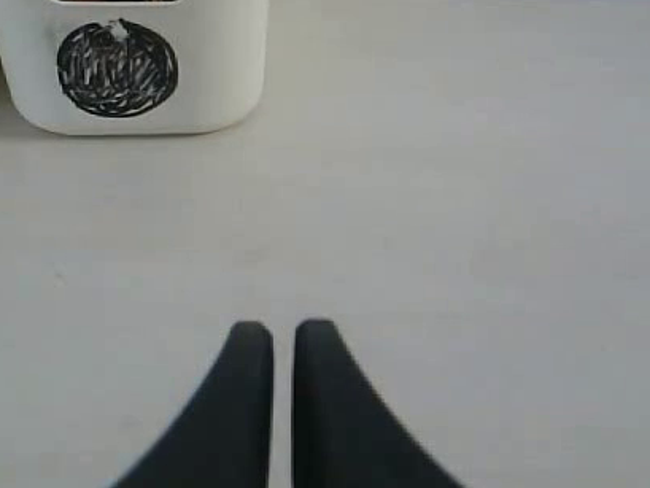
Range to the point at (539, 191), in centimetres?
around 45.5 cm
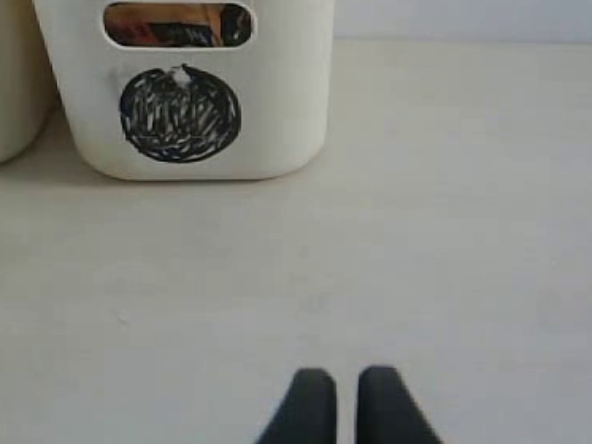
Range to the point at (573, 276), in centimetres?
around 41.2 cm
